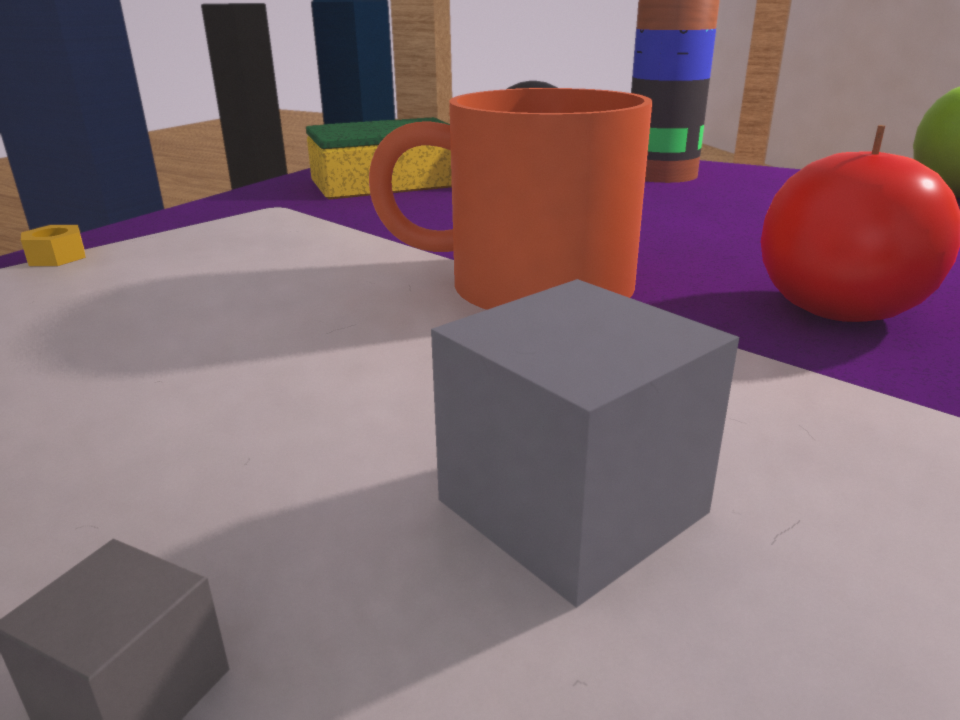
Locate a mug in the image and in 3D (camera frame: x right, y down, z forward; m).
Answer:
[531,189], at (0.019, -0.064, 0.272)

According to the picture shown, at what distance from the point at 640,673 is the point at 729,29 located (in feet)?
14.781

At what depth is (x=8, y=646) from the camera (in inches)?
4.76

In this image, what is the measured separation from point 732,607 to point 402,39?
2151 mm

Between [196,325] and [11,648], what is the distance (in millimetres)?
186

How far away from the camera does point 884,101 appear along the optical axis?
3053 millimetres

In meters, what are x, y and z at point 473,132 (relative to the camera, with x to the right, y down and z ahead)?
(-0.002, -0.087, 0.275)

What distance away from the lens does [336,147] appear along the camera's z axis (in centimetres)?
45.8

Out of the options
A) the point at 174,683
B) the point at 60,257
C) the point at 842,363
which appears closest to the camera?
the point at 174,683

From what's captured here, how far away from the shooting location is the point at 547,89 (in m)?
0.329

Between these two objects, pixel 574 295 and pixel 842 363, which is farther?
pixel 842 363

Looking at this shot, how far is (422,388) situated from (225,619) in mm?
106

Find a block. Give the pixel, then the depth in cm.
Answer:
(579,429), 13.7 cm

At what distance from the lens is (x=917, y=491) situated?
0.625 feet

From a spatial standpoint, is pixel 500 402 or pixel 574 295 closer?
pixel 500 402

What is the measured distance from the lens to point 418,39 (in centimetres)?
203.1

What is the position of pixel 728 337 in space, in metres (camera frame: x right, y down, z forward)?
(0.056, -0.005, 0.161)

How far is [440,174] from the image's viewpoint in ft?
1.605

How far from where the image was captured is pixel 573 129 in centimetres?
26.1
